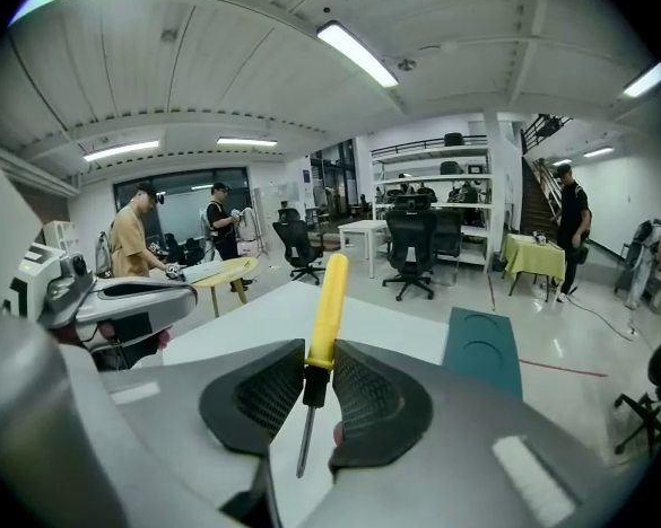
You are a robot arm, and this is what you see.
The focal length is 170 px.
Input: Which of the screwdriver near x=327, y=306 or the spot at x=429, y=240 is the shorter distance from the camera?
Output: screwdriver near x=327, y=306
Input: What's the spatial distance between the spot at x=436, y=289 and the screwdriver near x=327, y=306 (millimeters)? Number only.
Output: 2383
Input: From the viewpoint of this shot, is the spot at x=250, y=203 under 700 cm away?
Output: Yes.
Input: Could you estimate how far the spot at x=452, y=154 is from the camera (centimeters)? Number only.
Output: 214.3
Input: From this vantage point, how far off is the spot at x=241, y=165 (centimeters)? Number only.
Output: 422.3
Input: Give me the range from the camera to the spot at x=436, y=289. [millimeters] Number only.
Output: 2034
